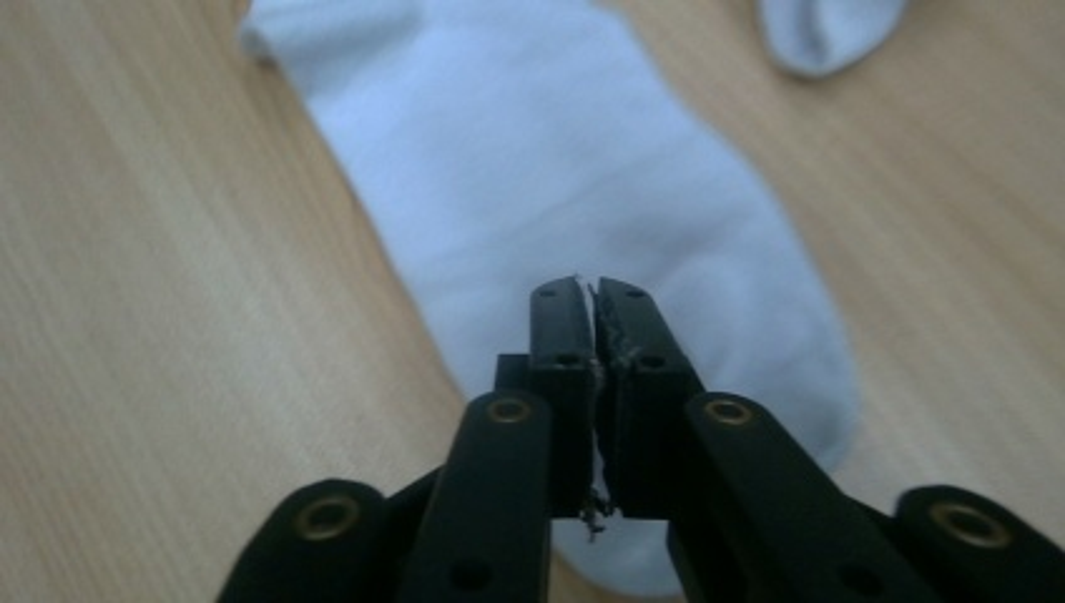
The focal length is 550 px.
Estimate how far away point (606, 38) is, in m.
0.141
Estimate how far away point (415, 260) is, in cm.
12.9
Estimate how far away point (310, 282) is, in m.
0.127
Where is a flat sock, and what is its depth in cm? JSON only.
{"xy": [566, 214], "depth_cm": 13.1}
